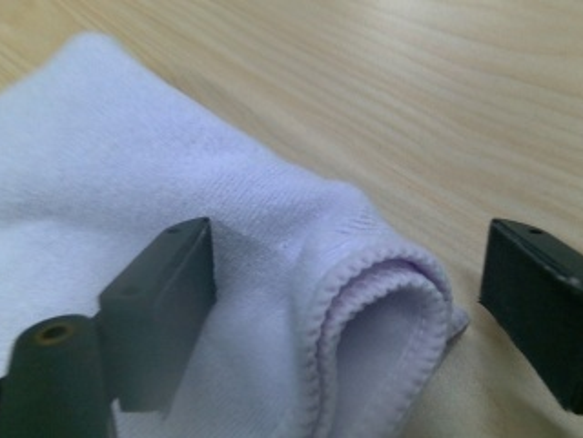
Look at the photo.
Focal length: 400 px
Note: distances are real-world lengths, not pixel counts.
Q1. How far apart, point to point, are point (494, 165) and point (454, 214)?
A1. I get 2.3 centimeters.

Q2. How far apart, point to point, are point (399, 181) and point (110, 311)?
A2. I get 9.9 centimeters.

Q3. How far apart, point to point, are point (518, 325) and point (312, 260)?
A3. I get 4.6 centimeters.

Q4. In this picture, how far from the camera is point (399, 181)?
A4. It's roughly 13.4 centimeters from the lens.

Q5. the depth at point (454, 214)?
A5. Its depth is about 12.3 centimeters.

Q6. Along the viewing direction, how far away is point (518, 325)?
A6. Its depth is about 7.8 centimeters.

